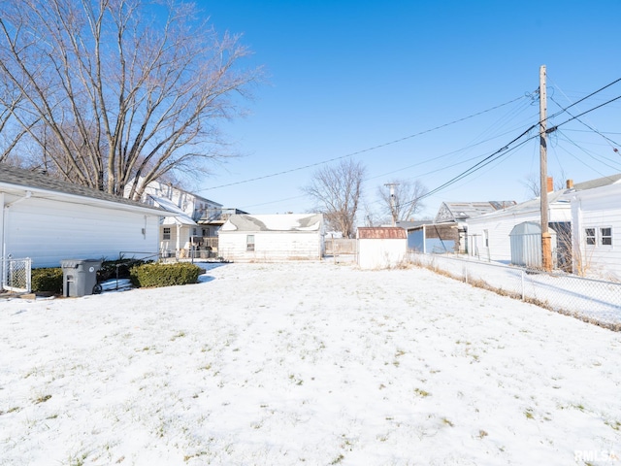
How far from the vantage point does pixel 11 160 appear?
26266mm

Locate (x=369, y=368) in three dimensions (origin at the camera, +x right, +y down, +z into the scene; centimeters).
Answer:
(77, 177, 393)

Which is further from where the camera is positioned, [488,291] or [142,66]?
[142,66]

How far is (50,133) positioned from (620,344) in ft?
108

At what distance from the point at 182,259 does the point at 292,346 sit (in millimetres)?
21930

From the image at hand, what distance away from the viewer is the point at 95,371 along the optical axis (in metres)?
3.80

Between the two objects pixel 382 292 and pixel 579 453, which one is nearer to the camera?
pixel 579 453

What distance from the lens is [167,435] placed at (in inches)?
101

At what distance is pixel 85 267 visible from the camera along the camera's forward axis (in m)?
8.84

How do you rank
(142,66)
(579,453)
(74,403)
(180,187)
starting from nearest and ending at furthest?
1. (579,453)
2. (74,403)
3. (142,66)
4. (180,187)

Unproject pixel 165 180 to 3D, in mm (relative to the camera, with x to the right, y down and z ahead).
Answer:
(-14736, -5372, 30625)

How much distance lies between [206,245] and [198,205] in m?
6.17

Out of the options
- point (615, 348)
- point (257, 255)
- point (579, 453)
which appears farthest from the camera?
point (257, 255)

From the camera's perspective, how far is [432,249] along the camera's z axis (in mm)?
30094

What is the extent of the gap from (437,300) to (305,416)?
20.6 feet

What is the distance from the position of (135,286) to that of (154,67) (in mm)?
16470

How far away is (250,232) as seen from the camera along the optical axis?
2553 centimetres

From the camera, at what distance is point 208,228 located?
3241 centimetres

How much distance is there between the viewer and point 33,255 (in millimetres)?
9352

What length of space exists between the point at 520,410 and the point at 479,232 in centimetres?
2247

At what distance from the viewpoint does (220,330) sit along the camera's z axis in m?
5.54

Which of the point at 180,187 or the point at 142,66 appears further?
the point at 180,187

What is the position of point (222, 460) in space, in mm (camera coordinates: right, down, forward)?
(-659, 1708, 2264)
